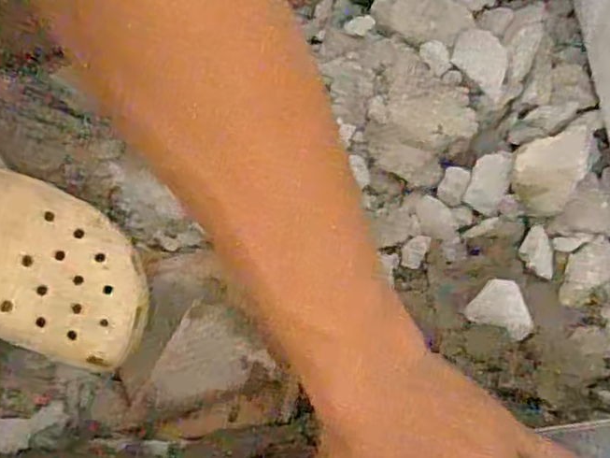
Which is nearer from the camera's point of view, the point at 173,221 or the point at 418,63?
the point at 418,63

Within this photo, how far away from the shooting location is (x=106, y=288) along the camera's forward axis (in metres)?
0.471

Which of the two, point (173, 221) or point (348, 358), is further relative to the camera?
point (173, 221)

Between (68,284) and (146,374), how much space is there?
9.5 cm

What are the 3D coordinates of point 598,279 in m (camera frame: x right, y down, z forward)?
(0.209, 0.036, 0.464)

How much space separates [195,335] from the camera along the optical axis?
519mm

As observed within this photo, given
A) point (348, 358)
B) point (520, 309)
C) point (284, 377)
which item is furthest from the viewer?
point (284, 377)

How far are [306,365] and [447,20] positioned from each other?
12.18 inches

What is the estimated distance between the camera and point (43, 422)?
1.639ft

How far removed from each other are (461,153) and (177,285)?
244mm

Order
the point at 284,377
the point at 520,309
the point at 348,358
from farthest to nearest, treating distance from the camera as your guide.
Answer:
the point at 284,377 > the point at 520,309 > the point at 348,358

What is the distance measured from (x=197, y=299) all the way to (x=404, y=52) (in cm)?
24.4

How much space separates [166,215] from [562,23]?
0.355 metres

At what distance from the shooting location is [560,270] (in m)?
0.467

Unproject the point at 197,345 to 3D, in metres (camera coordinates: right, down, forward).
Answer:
(-0.082, 0.089, 0.518)

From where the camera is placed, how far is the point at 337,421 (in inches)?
11.74

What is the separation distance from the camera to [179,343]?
51.9 centimetres

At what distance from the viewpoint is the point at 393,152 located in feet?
1.616

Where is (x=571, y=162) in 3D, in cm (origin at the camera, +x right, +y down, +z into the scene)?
(18.8, -4.7, 46.2)

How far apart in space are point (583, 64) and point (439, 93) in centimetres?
12.2

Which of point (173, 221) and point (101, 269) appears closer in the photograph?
point (101, 269)

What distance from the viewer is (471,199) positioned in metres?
0.489

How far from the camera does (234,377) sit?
50.9 centimetres
